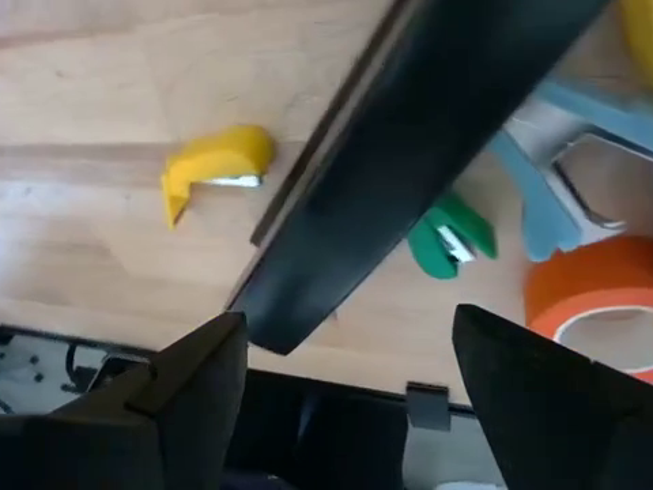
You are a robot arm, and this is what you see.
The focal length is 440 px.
### i need the depth for the point at (508,373)
Give it in centimeters.
The camera sees the point at (508,373) at a depth of 8 centimetres.

### farther from camera: the point at (168,257) than the point at (381,80)? Write 1 for yes and 0 for no.
1

### Say the depth of the point at (362,121). Give it in centimeters.
The camera sees the point at (362,121) at a depth of 10 centimetres.

### Which is the more faraway one, the point at (631,245) or the point at (342,161)?
Of the two, the point at (631,245) and the point at (342,161), the farther is the point at (631,245).

### Length of the straight line joining the point at (362,121) and the point at (342,161) (centimeters)?
Straight-line distance, the point at (362,121) to the point at (342,161): 1 centimetre.

### is the camera less than 4 centimetres away from the point at (614,384)
Write 1 for yes and 0 for no.
0

### Distance from the point at (381,80) to the point at (168,257) (centimeters)?
As the crow flies, the point at (168,257) to the point at (381,80) is 18 centimetres.

